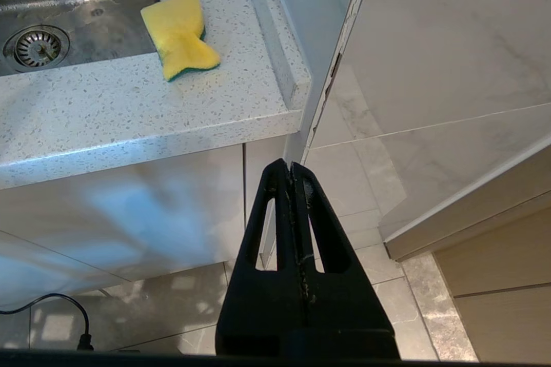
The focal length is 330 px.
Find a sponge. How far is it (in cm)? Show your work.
Location: (172, 17)
Edges: (155, 45), (204, 28)
Span in the image = √((204 − 155)² + (45 − 28)²) = 52 px
Actual span ≈ 5.4 cm
Distance = focal length × actual span ÷ span in the image = 330 × 5.4 ÷ 52 = 34.3 cm
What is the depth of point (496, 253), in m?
0.776
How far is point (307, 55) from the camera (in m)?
0.302
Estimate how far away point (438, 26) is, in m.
0.239
